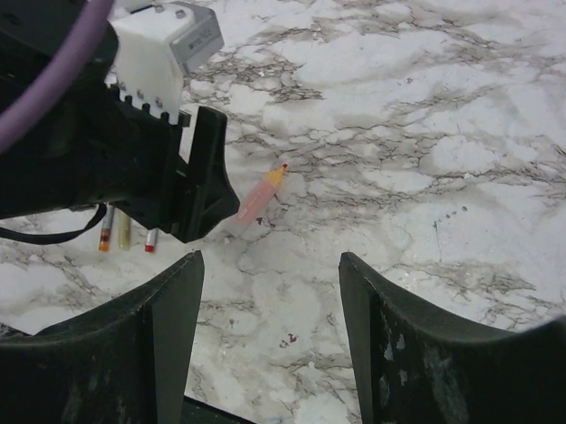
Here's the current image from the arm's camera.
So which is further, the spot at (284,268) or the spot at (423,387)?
the spot at (284,268)
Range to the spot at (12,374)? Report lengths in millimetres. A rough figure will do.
around 49 millimeters
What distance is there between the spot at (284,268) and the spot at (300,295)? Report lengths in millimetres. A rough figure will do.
around 34 millimeters
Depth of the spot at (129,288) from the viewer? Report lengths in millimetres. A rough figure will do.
around 431 millimeters
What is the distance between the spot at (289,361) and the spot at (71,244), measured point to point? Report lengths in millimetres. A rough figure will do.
around 318 millimeters
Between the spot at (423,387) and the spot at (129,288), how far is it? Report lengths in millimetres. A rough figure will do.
around 431 millimeters
